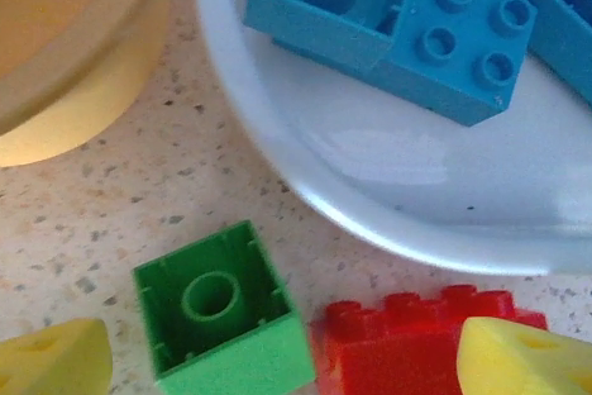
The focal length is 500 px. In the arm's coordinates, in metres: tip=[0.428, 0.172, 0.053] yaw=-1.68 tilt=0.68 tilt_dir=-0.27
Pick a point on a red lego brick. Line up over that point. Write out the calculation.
Red lego brick: at (385, 362)
Spot straight below the gripper: (278, 338)
Offset right in the picture ~ 0.026 m
Offset up in the picture ~ -0.007 m
Picture right, in the arm's axes = (cos(yaw), sin(yaw)) = (cos(-1.68), sin(-1.68)) = (-0.109, -0.994)
Picture up, in the arm's axes = (-sin(yaw), cos(yaw)) = (0.994, -0.109)
Move = offset right * picture right + offset up * picture up = 0.026 * (-0.109, -0.994) + (-0.007) * (0.994, -0.109) = (-0.010, -0.025) m
Goal = tip + move = (0.428, 0.172) + (-0.010, -0.025) = (0.418, 0.147) m
Distance to move = sqrt((-0.010)**2 + (-0.025)**2) = 0.027 m
Already lined up (within 0.02 m)? 0.027 >= 0.02, so no
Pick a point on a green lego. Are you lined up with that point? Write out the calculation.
Green lego: at (239, 334)
Spot straight below the gripper: (278, 338)
Offset right in the picture ~ -0.007 m
Offset up in the picture ~ 0.000 m
Picture right, in the arm's axes = (cos(yaw), sin(yaw)) = (cos(-1.68), sin(-1.68)) = (-0.109, -0.994)
Picture up, in the arm's axes = (-sin(yaw), cos(yaw)) = (0.994, -0.109)
Move = offset right * picture right + offset up * picture up = -0.007 * (-0.109, -0.994) + 0.000 * (0.994, -0.109) = (0.001, 0.007) m
Goal = tip + move = (0.428, 0.172) + (0.001, 0.007) = (0.429, 0.179) m
Distance to move = sqrt(0.001**2 + 0.007**2) = 0.007 m
Lined up (within 0.02 m)? 0.007 < 0.02, so yes
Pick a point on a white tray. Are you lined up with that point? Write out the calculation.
White tray: at (540, 189)
Spot straight below the gripper: (278, 338)
Offset right in the picture ~ 0.083 m
Offset up in the picture ~ 0.036 m
Picture right, in the arm's axes = (cos(yaw), sin(yaw)) = (cos(-1.68), sin(-1.68)) = (-0.109, -0.994)
Picture up, in the arm's axes = (-sin(yaw), cos(yaw)) = (0.994, -0.109)
Move = offset right * picture right + offset up * picture up = 0.083 * (-0.109, -0.994) + 0.036 * (0.994, -0.109) = (0.027, -0.086) m
Goal = tip + move = (0.428, 0.172) + (0.027, -0.086) = (0.455, 0.086) m
Distance to move = sqrt(0.027**2 + (-0.086)**2) = 0.090 m
Lined up (within 0.02 m)? 0.090 >= 0.02, so no
